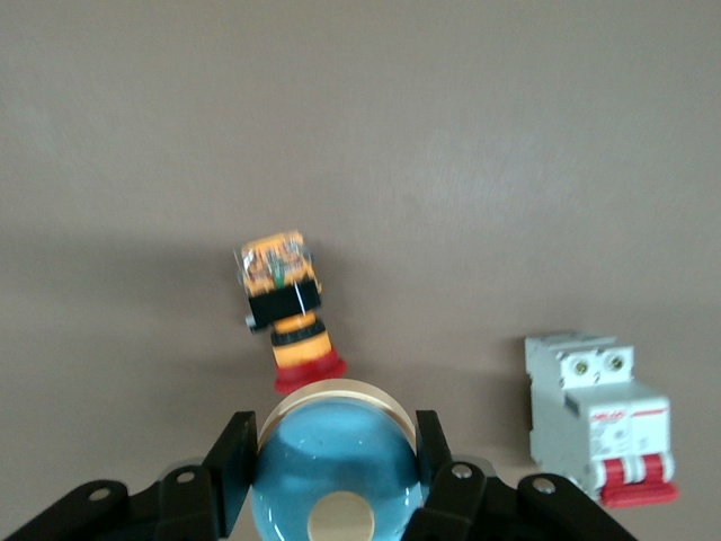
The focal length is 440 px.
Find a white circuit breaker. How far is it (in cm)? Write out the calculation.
Location: (602, 425)
Opposite edges: (592, 336), (607, 505)
Apparent size = √((607 - 592)² + (505 - 336)²) = 170 px
True size ≈ 7.9 cm
Depth = focal length × true size / apparent size = 440 × 7.9 / 170 = 20.4 cm
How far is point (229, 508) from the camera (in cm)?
12.3
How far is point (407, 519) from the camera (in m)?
0.14
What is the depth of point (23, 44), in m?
0.22
